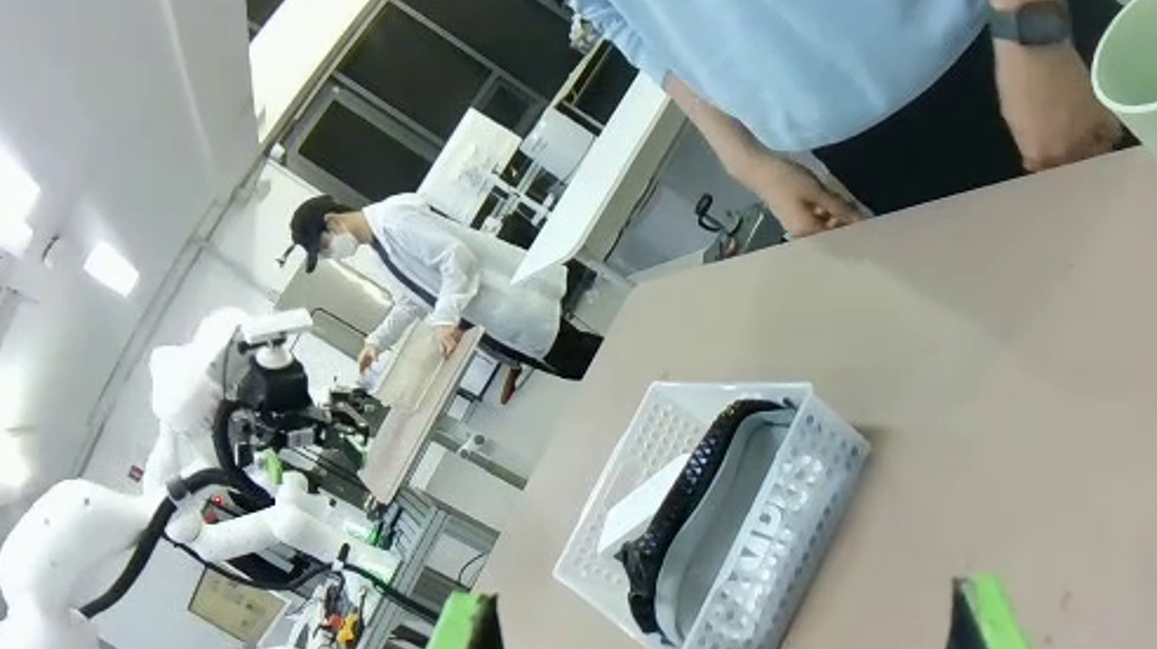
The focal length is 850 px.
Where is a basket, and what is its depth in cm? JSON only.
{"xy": [734, 640], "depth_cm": 54.8}
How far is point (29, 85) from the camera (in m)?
2.122
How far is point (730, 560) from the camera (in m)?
0.547
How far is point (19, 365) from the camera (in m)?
3.077
